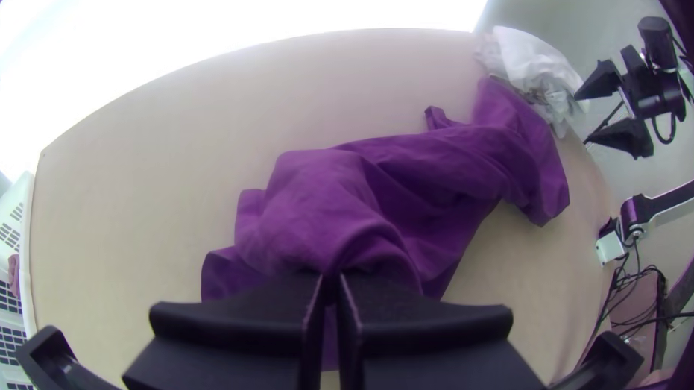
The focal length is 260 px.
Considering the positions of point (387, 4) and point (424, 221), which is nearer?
point (424, 221)

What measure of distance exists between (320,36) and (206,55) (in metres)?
0.35

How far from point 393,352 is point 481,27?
1316mm

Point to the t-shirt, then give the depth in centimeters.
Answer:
(437,171), 21.2 centimeters

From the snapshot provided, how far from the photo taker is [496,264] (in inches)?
10.45

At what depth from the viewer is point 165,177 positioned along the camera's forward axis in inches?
9.72

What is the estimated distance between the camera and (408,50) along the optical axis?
463 mm

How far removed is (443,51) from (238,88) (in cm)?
45.5

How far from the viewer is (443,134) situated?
23.1cm

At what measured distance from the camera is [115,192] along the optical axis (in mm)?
223

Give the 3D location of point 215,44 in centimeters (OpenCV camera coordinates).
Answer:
(-34.1, -40.7, 53.5)

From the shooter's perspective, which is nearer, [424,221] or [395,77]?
[424,221]

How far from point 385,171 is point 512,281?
219mm

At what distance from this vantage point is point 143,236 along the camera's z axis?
209 mm

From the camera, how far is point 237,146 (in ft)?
0.93

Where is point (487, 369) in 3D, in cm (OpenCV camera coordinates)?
(2.6, 3.1, 3.3)

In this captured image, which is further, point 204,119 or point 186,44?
point 186,44

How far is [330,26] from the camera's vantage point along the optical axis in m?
0.66
